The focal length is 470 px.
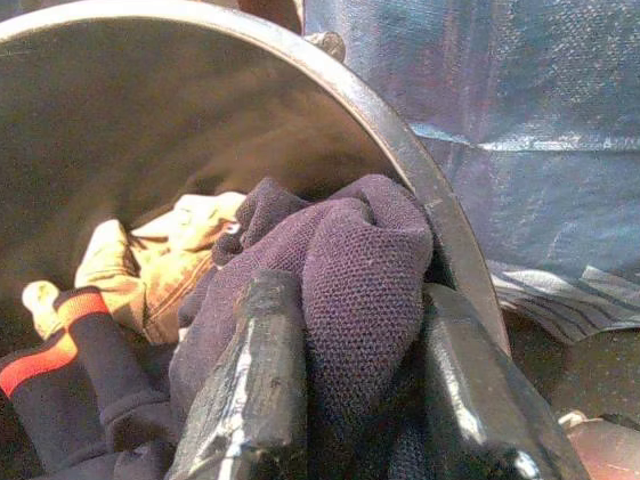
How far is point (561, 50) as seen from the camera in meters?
0.29

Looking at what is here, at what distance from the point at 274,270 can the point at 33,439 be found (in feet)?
0.66

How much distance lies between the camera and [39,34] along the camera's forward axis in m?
0.18

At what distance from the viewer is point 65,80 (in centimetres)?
20.0

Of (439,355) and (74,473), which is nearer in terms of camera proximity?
(439,355)

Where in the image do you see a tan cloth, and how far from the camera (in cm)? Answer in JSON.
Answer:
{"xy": [158, 262], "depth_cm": 28.8}

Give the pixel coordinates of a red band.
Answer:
(50, 359)

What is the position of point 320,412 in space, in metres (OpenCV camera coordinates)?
(0.000, 0.028, 0.073)

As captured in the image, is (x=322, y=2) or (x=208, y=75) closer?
(x=208, y=75)

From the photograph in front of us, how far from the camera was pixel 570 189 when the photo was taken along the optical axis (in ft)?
1.27

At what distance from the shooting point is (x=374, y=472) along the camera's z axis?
0.249 ft

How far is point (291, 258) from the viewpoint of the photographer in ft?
0.33

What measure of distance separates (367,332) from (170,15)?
0.449ft

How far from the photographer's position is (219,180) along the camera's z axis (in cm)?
26.4

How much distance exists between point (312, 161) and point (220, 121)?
2.02 inches

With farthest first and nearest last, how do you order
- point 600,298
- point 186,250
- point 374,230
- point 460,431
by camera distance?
point 600,298 > point 186,250 > point 374,230 > point 460,431

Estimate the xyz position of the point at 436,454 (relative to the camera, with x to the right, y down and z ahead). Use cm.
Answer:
(1.7, 3.2, 6.8)

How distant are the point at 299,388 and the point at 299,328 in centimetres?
1.3

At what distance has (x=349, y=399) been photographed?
0.07 m
